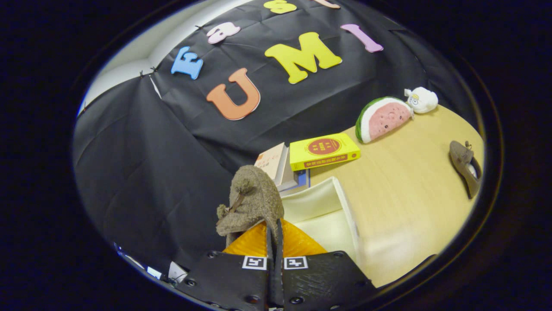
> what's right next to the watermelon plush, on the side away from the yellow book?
a small white object is sitting next to it.
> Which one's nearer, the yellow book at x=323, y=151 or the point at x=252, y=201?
The point at x=252, y=201
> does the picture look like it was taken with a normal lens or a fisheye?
a fisheye, with dark rounded edges
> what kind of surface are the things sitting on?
a light wood-look tabletop
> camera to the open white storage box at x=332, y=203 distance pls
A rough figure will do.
31cm
